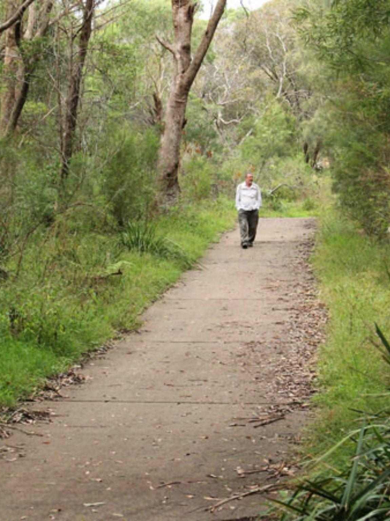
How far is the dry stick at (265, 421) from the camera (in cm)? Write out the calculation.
Edges: (250, 424), (286, 414)
Physical span ~ 31.0 cm
Span in pixels = sqrt((286 - 250)**2 + (424 - 414)**2) = 37 px
Focal length ~ 910 px
Depth = focal length * physical span / span in pixels = 910 * 31.0 / 37 = 762.4 cm
